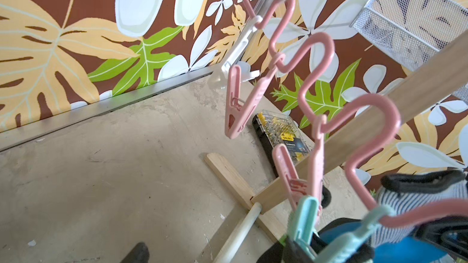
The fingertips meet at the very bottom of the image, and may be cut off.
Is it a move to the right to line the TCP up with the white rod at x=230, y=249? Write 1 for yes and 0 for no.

1

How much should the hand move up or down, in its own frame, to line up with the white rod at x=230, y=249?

15.2 cm down

